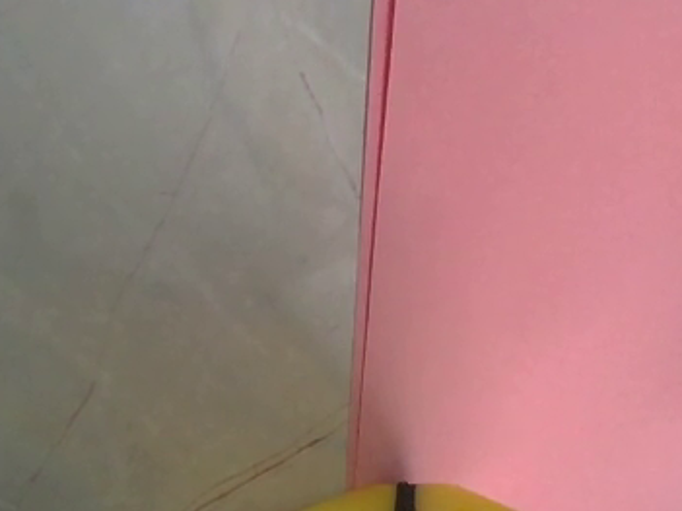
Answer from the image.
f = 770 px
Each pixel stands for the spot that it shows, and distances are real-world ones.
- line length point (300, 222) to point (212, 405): 19mm.
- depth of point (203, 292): 68mm.
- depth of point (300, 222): 72mm.
